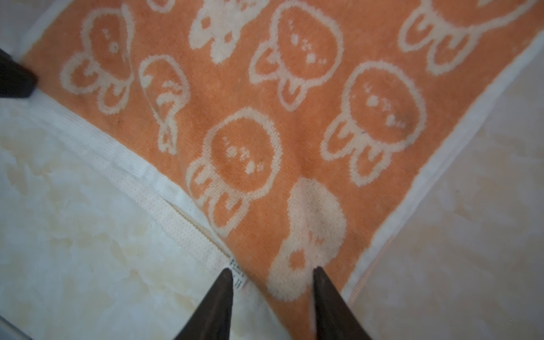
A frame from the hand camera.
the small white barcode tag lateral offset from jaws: Left 0.02 m.
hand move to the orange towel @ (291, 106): Right 0.01 m; up 0.07 m; forward 0.06 m.
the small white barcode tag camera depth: 0.12 m.
